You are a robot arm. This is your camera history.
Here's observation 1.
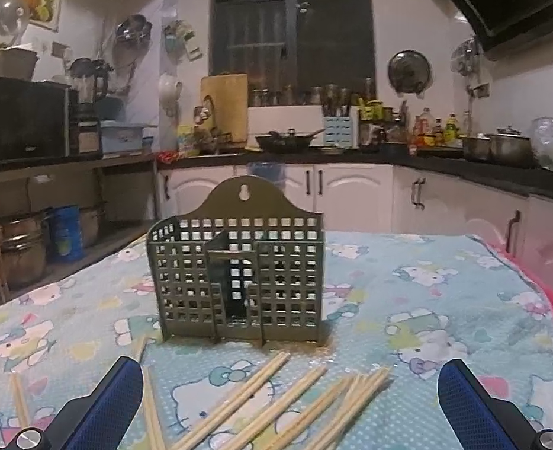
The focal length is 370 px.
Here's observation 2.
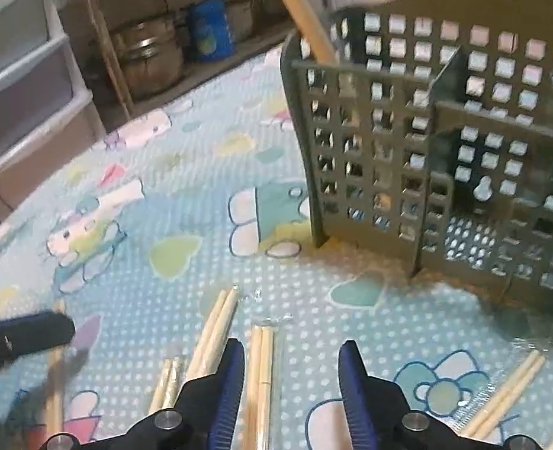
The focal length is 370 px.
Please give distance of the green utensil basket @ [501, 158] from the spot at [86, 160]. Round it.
Roughly 37 centimeters.
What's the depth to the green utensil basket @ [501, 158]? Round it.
Roughly 12 centimeters.
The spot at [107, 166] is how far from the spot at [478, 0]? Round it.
Roughly 33 centimeters.
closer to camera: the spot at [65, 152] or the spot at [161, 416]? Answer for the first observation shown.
The spot at [161, 416].
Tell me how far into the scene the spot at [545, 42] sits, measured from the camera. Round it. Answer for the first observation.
Roughly 106 centimeters.
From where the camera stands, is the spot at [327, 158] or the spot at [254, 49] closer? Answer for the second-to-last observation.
The spot at [327, 158].
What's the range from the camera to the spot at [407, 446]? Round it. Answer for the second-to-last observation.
Roughly 20 centimeters.
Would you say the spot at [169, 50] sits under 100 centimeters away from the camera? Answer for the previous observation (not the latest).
No.
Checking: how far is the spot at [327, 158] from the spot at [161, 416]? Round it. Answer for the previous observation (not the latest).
Roughly 167 centimeters.
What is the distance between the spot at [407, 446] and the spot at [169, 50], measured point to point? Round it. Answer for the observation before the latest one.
Roughly 248 centimeters.
